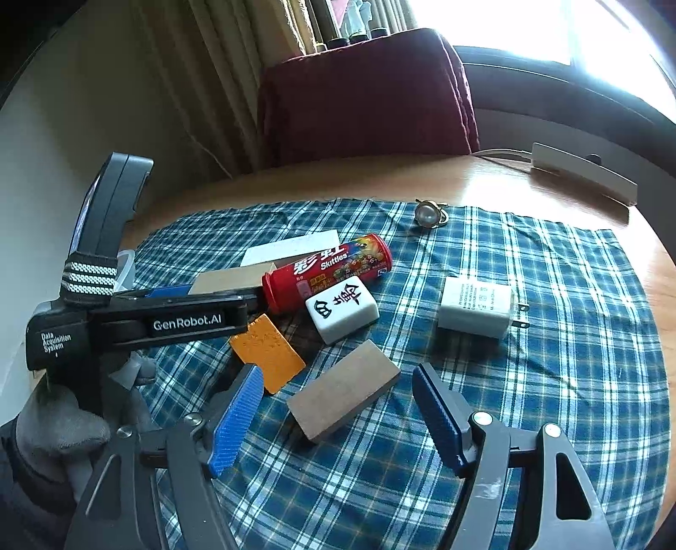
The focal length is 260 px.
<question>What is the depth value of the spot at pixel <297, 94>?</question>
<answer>0.418 m</answer>
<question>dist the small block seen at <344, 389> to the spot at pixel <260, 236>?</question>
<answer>0.215 m</answer>
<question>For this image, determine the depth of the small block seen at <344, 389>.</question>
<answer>0.122 m</answer>
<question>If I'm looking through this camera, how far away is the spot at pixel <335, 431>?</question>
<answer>0.127 m</answer>
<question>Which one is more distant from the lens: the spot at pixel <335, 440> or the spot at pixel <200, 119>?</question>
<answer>The spot at pixel <200, 119></answer>
